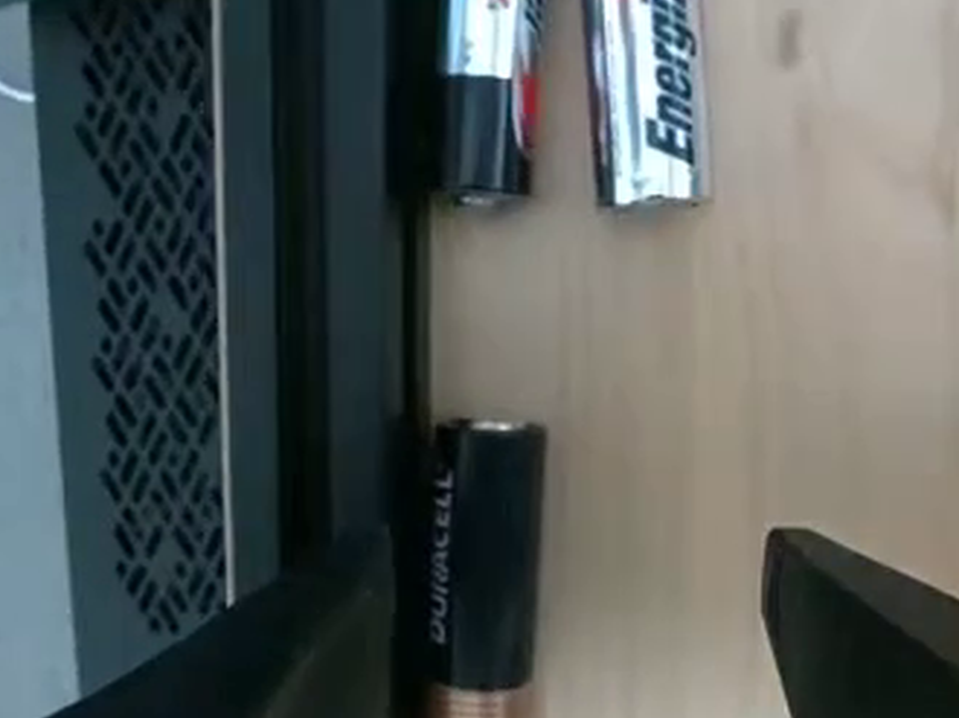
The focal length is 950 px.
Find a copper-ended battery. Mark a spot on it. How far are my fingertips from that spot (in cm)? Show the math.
Where the fingertips would meet: at (601, 567), depth ≈ 11.0 cm
Copper-ended battery: at (489, 452), depth ≈ 11.2 cm
Ahead = object depth - fingertip depth = 11.2 - 11.0 = 0.2 cm
Right of the fingertips ≈ -1.3 cm
Down from the fingertips ≈ -1.3 cm
Straight-line distance = sqrt(ahead^2 + right^2 + down^2) = sqrt(0.2^2 + (-1.3)^2 + (-1.3)^2) = 1.8 cm
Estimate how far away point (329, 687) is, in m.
0.08
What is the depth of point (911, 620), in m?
0.08
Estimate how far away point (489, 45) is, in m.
0.11
